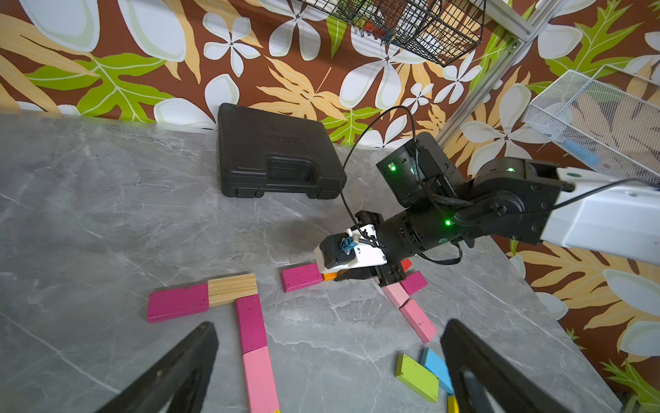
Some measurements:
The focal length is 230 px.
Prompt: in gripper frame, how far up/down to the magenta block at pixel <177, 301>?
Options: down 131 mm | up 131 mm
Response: down 131 mm

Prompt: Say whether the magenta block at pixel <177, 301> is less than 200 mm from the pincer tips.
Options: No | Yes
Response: No

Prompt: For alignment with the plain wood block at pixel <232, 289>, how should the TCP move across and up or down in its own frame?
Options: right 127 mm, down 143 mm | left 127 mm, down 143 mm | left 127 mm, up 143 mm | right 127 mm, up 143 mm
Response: left 127 mm, down 143 mm

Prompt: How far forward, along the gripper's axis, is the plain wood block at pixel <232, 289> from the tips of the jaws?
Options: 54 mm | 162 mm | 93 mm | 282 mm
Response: 162 mm

